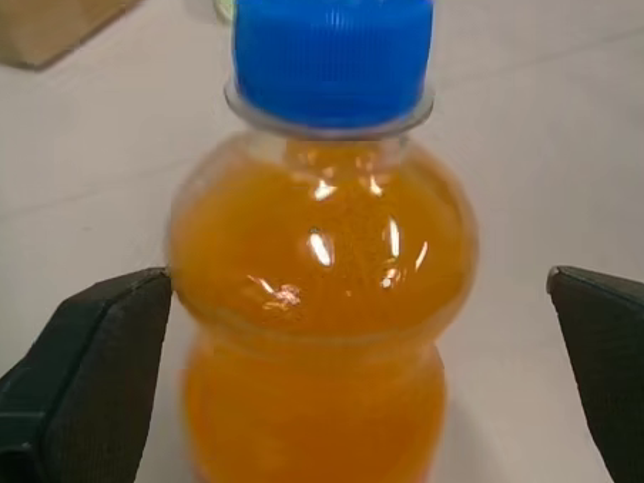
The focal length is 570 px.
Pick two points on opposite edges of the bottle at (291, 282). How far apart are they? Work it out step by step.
Physical span: about 5.6 cm
Edges: (174, 282), (470, 282)
Apparent span = 470 - 174 = 296 px
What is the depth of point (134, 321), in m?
0.083
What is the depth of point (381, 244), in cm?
8.4
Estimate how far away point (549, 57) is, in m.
0.343
